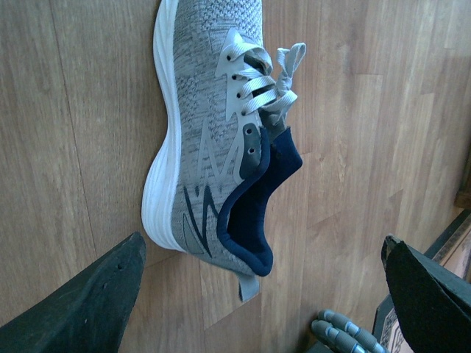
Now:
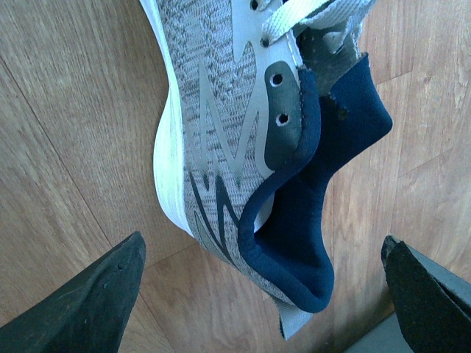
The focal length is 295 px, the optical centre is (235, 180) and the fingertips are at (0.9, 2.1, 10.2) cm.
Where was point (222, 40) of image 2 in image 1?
[219, 109]
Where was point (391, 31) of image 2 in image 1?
[298, 124]
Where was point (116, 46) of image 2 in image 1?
[138, 105]
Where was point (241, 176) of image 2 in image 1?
[223, 185]
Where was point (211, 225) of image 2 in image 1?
[196, 221]
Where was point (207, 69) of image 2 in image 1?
[208, 123]
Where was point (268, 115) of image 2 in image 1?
[243, 148]
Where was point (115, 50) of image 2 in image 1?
[136, 107]
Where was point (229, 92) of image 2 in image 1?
[221, 136]
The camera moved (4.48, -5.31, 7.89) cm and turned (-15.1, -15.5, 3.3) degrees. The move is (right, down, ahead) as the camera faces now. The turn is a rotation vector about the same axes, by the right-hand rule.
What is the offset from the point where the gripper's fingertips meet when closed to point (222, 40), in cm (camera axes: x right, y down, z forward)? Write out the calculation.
Match in image 1: (219, 109)
Lens distortion: small
Corrected for the turn = (219, 109) rotated by (15.1, 15.5, -3.3) degrees = (296, 15)
Shift in x = 296 − 222 = 74 px
Pixels from centre = 296 − 235 = 61 px
Depth = (focal length × move right − pixels from centre × move ahead) ÷ shift = (295 × 4.48 − 61 × 7.89) ÷ 74 = (1321.6 − 481.29) ÷ 74 = 840.31 ÷ 74 = 11.4 cm
Right of the camera = (x − centre x) × depth ÷ focal length = (222 − 235) × 11.4 ÷ 295 = -0.5 cm
Down from the camera = (y − centre y) × depth ÷ focal length = (40 − 180) × 11.4 ÷ 295 = -5.4 cm
From the fingertips = (right, down, depth) − fingertips = (-0.5, -5.4, 11.4) − (0.9, 2.1, 10.2) = (-1.4, -7.5, 1.2) cm
Between the fingers? no
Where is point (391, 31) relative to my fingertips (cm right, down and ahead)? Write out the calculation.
Match in image 1: (298, 124)
Lens distortion: small, but the parallax is too slight for a reliable depth
Estimated depth ≈ 26.2 cm
Right of the camera ≈ 14.0 cm
Down from the camera ≈ -13.5 cm
From the fingertips = (right, down, depth) − fingertips = (14.0, -13.5, 26.2) − (0.9, 2.1, 10.2) = (13.1, -15.6, 16.0) cm
Between the fingers? no
